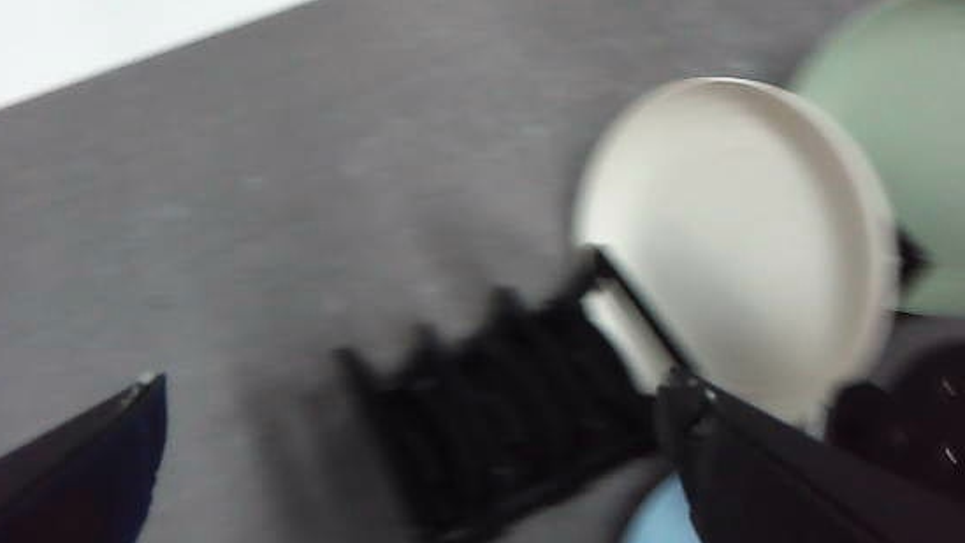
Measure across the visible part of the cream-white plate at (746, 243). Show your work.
Real size ≈ 19.3 cm
Edge pixels: (633, 106), (871, 357)
Size in pixels = √((871 - 633)² + (357 - 106)²) = 346 px
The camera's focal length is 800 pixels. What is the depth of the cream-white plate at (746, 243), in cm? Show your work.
Distance from the camera = focal length × real size / size in pixels = 800 × 19.3 / 346 = 44.6 cm
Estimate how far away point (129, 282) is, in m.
0.62
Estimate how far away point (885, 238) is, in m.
0.37
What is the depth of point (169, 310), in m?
0.60
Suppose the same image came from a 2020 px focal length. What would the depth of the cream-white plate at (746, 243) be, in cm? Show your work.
Distance from the camera = focal length × real size / size in pixels = 2020 × 19.3 / 346 = 112.7 cm
